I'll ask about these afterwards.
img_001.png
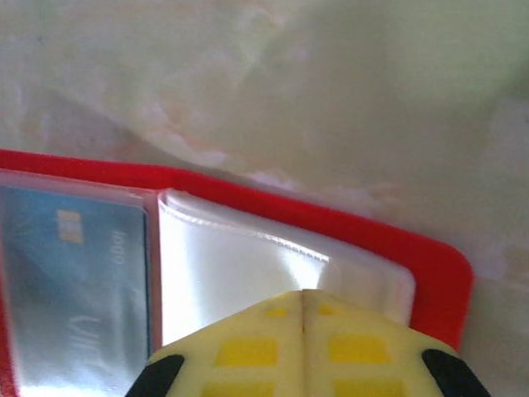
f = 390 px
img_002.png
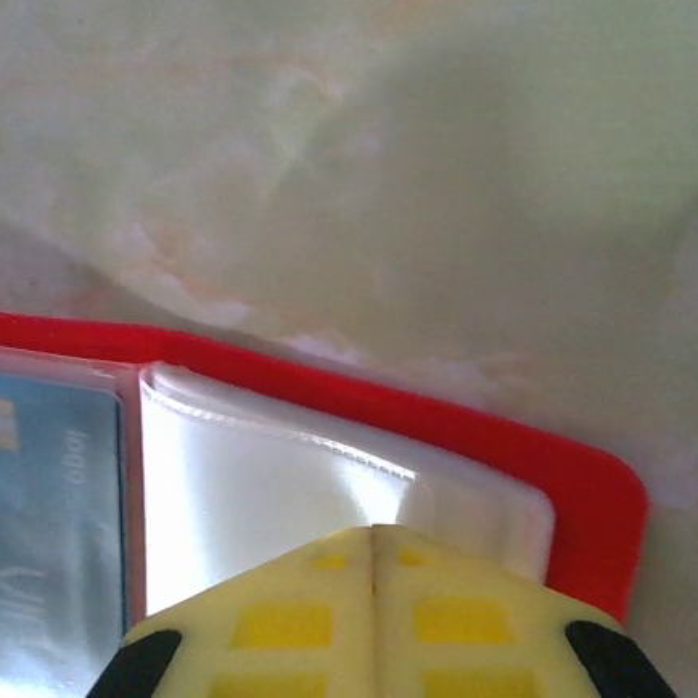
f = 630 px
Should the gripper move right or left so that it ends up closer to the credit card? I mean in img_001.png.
Left.
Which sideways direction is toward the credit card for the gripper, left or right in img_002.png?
Left.
